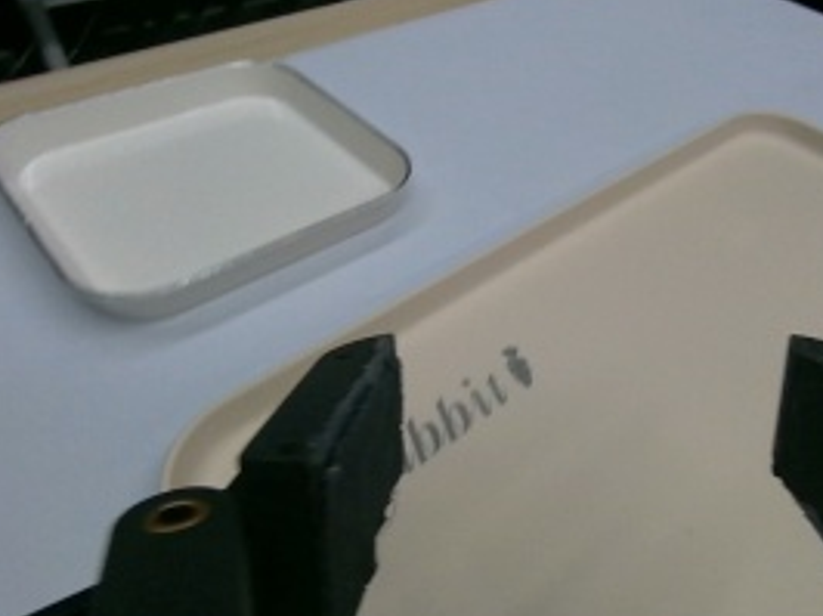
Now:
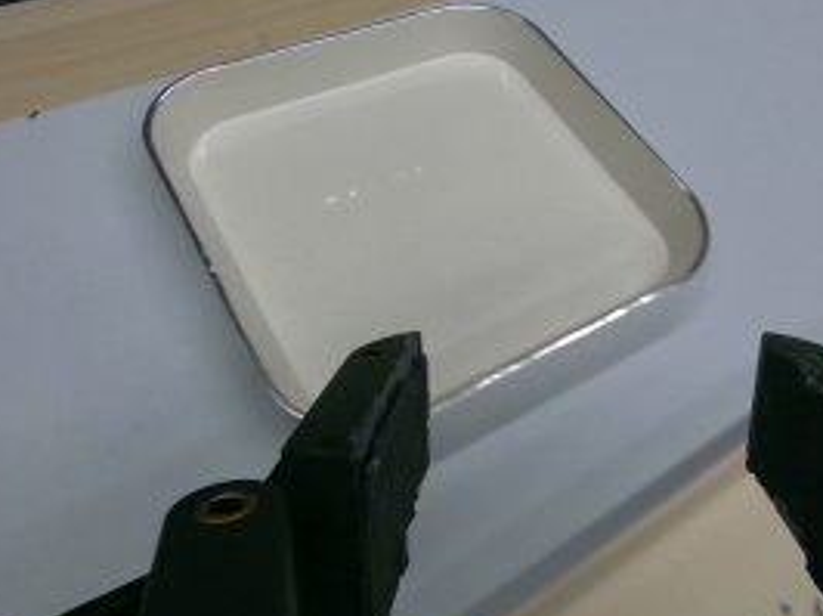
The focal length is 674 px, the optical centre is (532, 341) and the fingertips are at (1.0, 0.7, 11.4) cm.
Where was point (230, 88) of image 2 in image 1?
[51, 126]
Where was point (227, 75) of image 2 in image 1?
[47, 118]
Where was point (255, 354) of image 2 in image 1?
[62, 275]
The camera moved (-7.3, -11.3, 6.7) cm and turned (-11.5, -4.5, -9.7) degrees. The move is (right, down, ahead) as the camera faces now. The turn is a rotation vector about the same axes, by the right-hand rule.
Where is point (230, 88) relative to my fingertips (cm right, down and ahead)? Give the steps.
In image 1: (51, 126)
Lens distortion: small
Without the rotation = (51, 126) rotated by (11.5, 4.5, 9.7) degrees = (140, -100)
Disparity in y = -100 - 88 = -188 px
Pixels from centre = -100 - 341 = -441 px
Depth = (focal length * move down - pixels from centre * move ahead) / disparity = (674 * (-11.3) - (-441) * 6.7) / (-188) = (-7616.2 - (-2954.7)) / (-188) = -4661.5 / (-188) = 24.8 cm
Right of the camera = (x - centre x) * depth / focal length = (230 - 532) * 24.8 / 674 = -11.1 cm
Down from the camera = (y - centre y) * depth / focal length = (88 - 341) * 24.8 / 674 = -9.3 cm
From the fingertips = (right, down, depth) - fingertips = (-11.1, -9.3, 24.8) - (1.0, 0.7, 11.4) = (-12.1, -10.0, 13.4) cm
Would the fingertips close on that exact spot? no
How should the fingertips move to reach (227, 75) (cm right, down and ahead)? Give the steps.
In image 1: (47, 118)
Lens distortion: small
Without the rotation = (47, 118) rotated by (11.5, 4.5, 9.7) degrees = (136, -110)
Disparity in y = -110 - 75 = -185 px
Pixels from centre = -110 - 341 = -451 px
Depth = (focal length * move down - pixels from centre * move ahead) / disparity = (674 * (-11.3) - (-451) * 6.7) / (-185) = (-7616.2 - (-3021.7)) / (-185) = -4594.5 / (-185) = 24.8 cm
Right of the camera ~ -11.4 cm
Down from the camera ~ -9.9 cm
From the fingertips = (right, down, depth) - fingertips = (-11.4, -9.9, 24.8) - (1.0, 0.7, 11.4) = (-12.4, -10.6, 13.4) cm
Would the fingertips close on that exact spot? no
